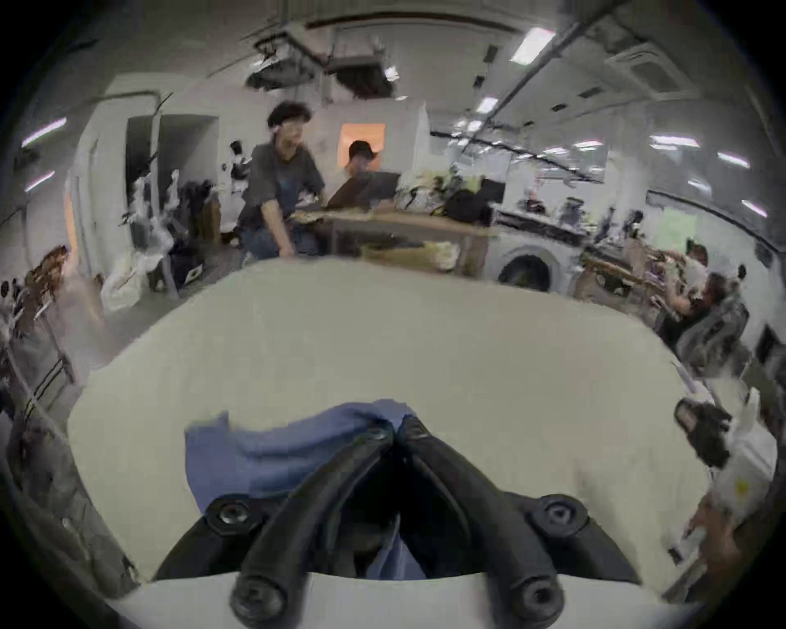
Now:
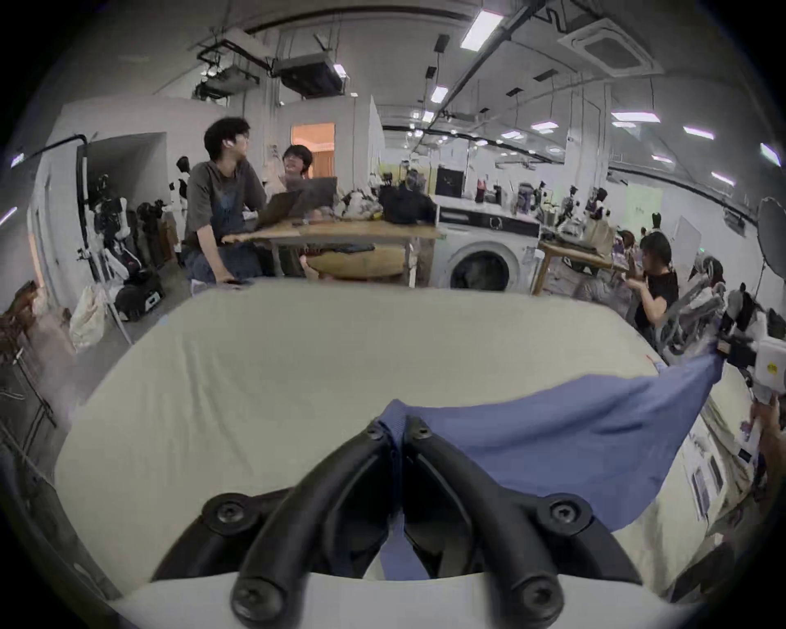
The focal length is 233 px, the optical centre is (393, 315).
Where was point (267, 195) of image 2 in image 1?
[326, 182]
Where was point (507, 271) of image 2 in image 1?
[550, 278]
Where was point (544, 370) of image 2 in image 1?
[587, 357]
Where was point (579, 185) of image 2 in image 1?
[617, 206]
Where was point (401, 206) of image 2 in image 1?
[461, 205]
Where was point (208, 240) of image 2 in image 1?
[275, 215]
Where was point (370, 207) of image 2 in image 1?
[433, 203]
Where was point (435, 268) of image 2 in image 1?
[486, 266]
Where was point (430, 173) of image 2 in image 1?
[473, 182]
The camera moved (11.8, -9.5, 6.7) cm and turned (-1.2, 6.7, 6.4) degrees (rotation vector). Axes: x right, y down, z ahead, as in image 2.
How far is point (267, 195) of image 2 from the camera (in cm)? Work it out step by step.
Match in image 1: (326, 182)
Lens distortion: too large to triangulate
Depth ≈ 116.6 cm
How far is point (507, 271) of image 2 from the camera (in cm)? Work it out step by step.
Match in image 1: (550, 278)
Lens distortion: too large to triangulate
Depth ≈ 118.9 cm
